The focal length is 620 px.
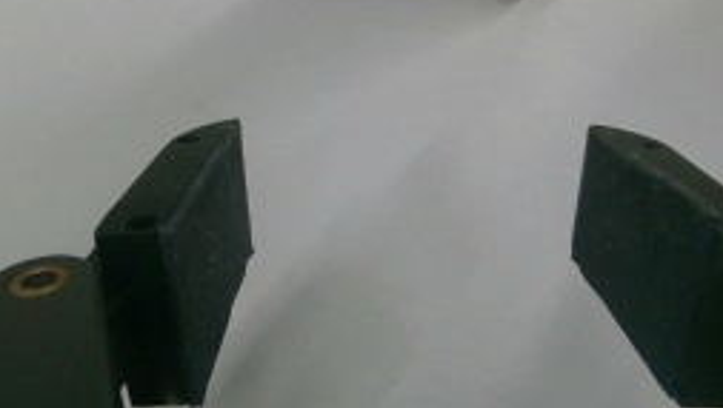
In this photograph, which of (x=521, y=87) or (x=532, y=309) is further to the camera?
(x=521, y=87)

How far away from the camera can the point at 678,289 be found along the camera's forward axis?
80 mm

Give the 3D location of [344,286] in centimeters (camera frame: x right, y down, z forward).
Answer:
(-0.4, 1.8, 13.4)

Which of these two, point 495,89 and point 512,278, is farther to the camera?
point 495,89

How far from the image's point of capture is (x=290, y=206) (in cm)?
14.2

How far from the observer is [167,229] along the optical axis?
74mm

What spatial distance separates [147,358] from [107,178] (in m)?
0.075

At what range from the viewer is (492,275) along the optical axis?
0.138 m

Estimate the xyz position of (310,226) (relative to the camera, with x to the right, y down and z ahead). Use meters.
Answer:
(-0.011, 0.005, 0.140)

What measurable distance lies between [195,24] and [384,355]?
0.334 ft

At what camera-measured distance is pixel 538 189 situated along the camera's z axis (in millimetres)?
150

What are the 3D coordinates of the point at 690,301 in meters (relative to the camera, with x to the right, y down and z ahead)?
(0.041, 0.012, 0.077)

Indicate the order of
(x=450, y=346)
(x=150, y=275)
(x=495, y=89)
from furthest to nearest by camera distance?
(x=495, y=89) > (x=450, y=346) > (x=150, y=275)

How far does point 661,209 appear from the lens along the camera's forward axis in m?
0.084

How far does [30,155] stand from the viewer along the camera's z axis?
142mm

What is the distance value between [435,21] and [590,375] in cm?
10.2

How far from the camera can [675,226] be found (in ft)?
0.264

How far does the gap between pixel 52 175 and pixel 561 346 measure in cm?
11.8

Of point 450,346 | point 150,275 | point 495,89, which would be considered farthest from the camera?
point 495,89

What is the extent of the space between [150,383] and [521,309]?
83mm

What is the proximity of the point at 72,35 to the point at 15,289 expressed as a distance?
112mm

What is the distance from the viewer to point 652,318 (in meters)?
0.085

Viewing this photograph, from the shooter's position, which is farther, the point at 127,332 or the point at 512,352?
the point at 512,352
